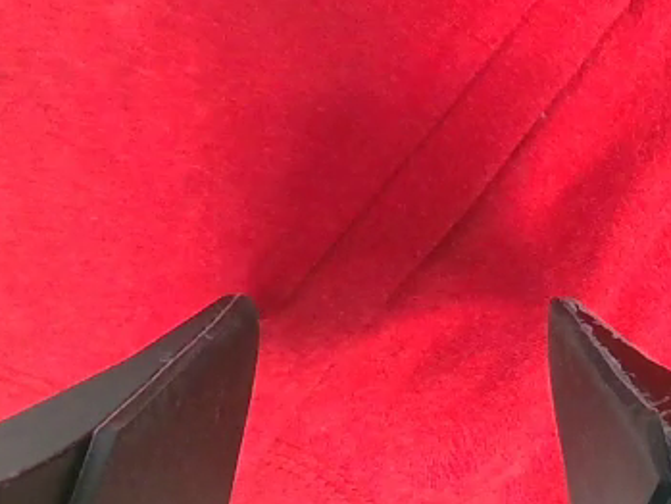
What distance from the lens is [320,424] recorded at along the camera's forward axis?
189 mm

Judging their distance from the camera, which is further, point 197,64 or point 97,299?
point 97,299

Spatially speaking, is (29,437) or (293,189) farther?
(293,189)

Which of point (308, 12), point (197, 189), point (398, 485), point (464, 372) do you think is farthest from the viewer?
point (398, 485)

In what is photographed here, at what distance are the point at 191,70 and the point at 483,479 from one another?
5.05 inches

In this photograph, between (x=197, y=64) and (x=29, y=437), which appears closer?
(x=29, y=437)

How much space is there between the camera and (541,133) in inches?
5.61

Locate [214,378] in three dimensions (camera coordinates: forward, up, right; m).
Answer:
(0.125, -0.020, -0.019)

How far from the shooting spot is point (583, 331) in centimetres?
11.8

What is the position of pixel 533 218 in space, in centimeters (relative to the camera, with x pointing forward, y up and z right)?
(15.4, 0.7, 4.2)

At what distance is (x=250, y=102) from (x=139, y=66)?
0.067 feet

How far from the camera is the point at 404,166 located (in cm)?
14.8

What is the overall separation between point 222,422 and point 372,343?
0.170 feet

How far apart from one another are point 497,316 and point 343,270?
0.120ft

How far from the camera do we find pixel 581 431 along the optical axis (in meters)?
0.114

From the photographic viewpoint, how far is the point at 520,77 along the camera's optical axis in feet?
0.446

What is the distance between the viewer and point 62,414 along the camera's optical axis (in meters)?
0.094

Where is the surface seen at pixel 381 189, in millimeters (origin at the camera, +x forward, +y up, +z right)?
(152, 13, 10)

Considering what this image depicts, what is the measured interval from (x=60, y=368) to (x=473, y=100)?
11.1 cm

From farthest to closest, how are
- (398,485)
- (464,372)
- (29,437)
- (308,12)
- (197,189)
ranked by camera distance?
(398,485) → (464,372) → (197,189) → (308,12) → (29,437)

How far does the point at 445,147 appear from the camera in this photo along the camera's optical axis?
14.5cm

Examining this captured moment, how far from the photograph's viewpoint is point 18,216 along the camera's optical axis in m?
0.157

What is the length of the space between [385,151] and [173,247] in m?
0.048
